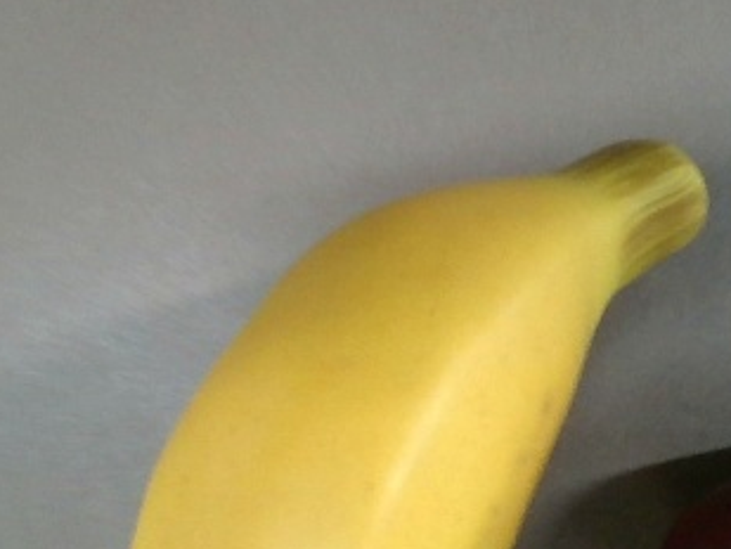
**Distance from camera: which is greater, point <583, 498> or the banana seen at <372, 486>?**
point <583, 498>

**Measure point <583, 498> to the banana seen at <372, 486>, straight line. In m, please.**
approximately 0.11 meters

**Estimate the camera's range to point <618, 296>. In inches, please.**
approximately 8 inches

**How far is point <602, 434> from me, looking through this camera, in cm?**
approximately 20 centimeters

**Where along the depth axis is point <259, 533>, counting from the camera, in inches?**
approximately 4 inches

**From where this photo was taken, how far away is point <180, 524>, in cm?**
approximately 11 centimeters

